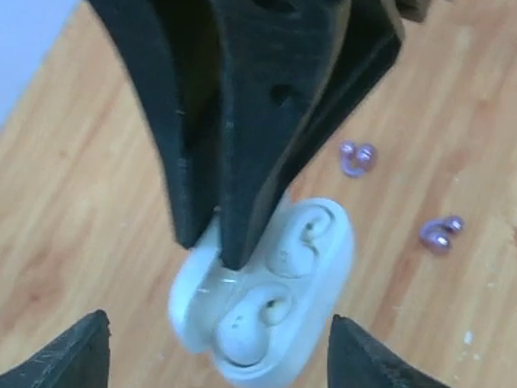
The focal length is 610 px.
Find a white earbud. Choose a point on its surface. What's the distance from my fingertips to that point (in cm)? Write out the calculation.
Where the fingertips would meet: pixel (217, 328), depth ≈ 14.9 cm
White earbud: pixel (259, 310), depth ≈ 17.4 cm
Ahead = object depth - fingertip depth = 17.4 - 14.9 = 2.5 cm
Right of the fingertips ≈ 1.2 cm
Down from the fingertips ≈ -0.2 cm
Distance = √(ahead² + right² + down²) = √(2.5² + 1.2² + (-0.2)²) = 2.8 cm
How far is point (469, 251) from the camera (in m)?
0.41
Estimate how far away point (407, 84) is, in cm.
48.1
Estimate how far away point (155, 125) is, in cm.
14.2
